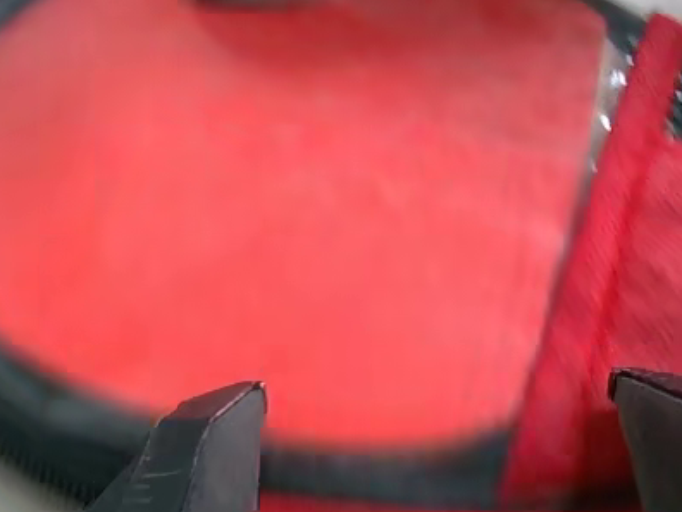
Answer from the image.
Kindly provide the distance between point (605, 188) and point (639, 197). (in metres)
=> 0.007 metres
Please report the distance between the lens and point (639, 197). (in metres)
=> 0.136 metres
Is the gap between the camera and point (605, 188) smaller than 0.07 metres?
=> no
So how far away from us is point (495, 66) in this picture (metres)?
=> 0.165 metres
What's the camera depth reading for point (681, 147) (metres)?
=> 0.143 metres
